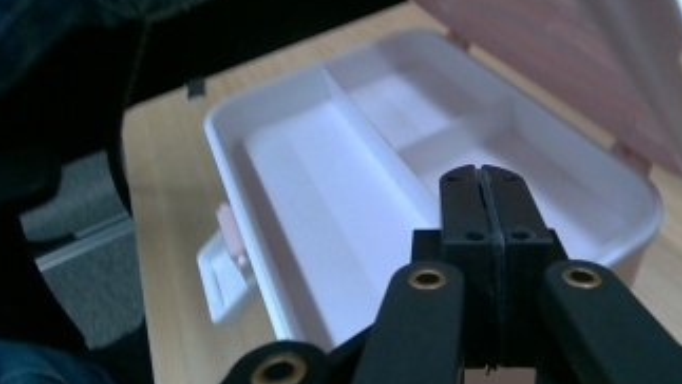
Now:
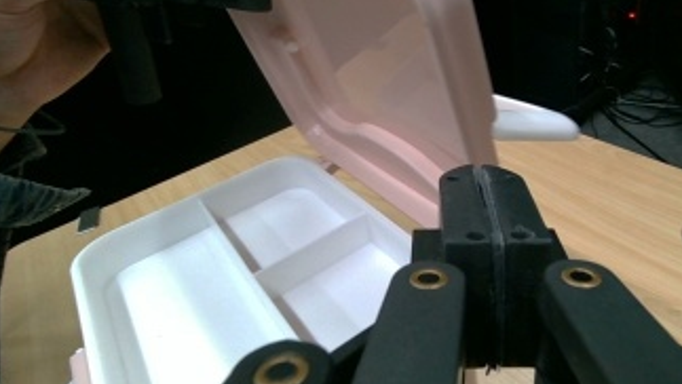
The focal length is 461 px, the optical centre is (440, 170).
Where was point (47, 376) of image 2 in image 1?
[175, 228]
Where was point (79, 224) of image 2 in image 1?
[187, 94]
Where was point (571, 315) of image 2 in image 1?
on the gripper
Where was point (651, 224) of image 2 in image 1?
out of view
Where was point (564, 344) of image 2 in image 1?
on the gripper
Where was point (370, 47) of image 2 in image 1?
out of view
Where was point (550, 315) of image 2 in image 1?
on the gripper
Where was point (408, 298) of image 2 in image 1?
on the gripper
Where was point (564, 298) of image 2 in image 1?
on the gripper
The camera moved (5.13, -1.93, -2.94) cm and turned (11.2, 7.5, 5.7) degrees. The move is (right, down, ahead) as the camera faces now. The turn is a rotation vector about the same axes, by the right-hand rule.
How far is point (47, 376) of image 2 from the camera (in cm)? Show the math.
Match in image 1: (175, 228)
Lens distortion: small
Corrected for the turn = (175, 228) rotated by (-11.2, -7.5, -5.7) degrees = (83, 367)
Shift in x = 83 - 47 = 36 px
Pixels from centre = 83 - 440 = -357 px
Depth = (focal length · move right - pixels from centre · move ahead) / shift = (461 · 5.13 - (-357) · (-2.94)) / 36 = (2364.93 - 1049.58) / 36 = 1315.35 / 36 = 36.5 cm
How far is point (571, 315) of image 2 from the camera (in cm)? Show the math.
Match in image 1: it moves with the camera, so can't triangulate
Depth by eye ≈ 6.1 cm
